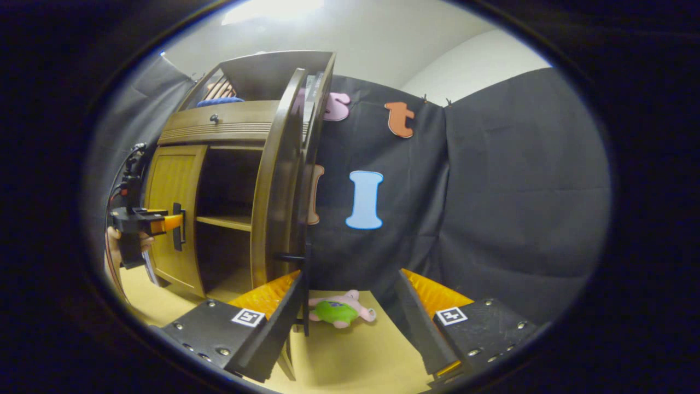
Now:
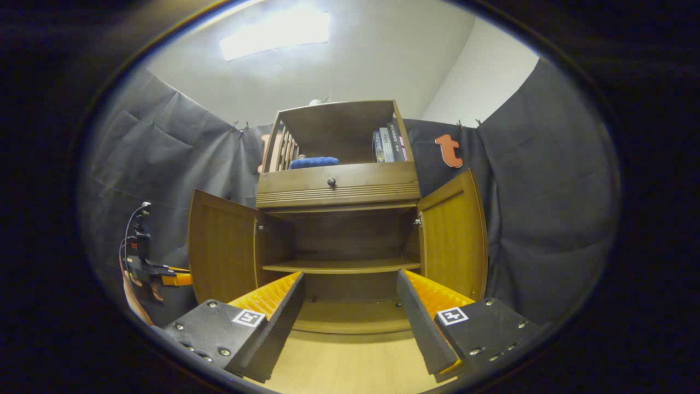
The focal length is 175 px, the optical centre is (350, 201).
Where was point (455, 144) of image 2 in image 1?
[409, 114]
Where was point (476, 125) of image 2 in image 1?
[444, 104]
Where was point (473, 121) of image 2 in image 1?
[443, 100]
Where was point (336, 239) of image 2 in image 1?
[237, 192]
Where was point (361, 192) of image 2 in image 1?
[235, 129]
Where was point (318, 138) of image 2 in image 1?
[253, 86]
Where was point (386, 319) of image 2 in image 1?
hidden
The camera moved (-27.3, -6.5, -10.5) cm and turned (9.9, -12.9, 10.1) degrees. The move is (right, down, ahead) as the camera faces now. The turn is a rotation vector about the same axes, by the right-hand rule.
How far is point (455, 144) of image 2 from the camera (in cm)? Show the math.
Same point in image 1: (409, 114)
Lens distortion: too large to triangulate
Depth by eye ~ 105.2 cm
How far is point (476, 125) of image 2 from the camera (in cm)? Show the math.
Same point in image 1: (444, 104)
Lens distortion: too large to triangulate
Depth by eye ~ 113.7 cm
